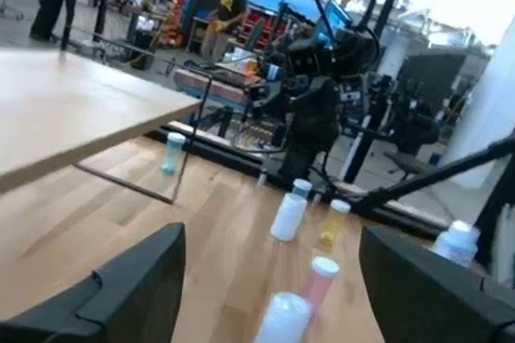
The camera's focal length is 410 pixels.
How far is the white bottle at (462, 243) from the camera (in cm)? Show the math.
Actual span ≈ 5.3 cm
Edges: (442, 233), (476, 251)
Span in the image = √((476 - 442)² + (251 - 233)²) = 38 px
Depth = focal length × actual span / span in the image = 410 × 5.3 / 38 = 57.2 cm
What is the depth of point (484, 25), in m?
3.652
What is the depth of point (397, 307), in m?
0.087
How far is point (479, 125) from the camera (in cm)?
374.4
